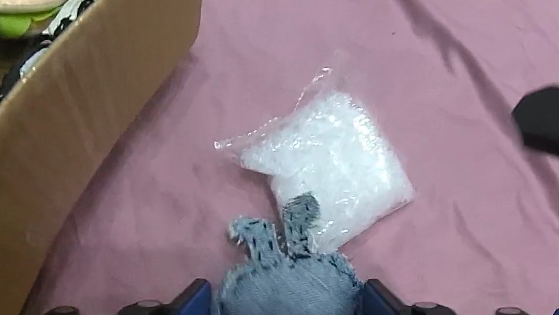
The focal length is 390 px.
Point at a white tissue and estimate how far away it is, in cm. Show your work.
Pixel: (328, 149)
Edges: (288, 116), (367, 227)
Size in pixels = sqrt((367 - 288)^2 + (227 - 116)^2) = 136 px
Real size ≈ 6.0 cm
Depth = focal length * real size / size in pixels = 390 * 6.0 / 136 = 17.2 cm
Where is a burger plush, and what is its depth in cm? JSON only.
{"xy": [26, 2], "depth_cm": 13.2}
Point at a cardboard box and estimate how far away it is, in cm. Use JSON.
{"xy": [124, 34], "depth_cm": 11.2}
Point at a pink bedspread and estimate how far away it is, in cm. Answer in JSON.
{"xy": [446, 25], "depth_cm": 24.0}
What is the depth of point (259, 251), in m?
0.151
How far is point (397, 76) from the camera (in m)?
0.221
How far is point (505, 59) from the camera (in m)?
0.260
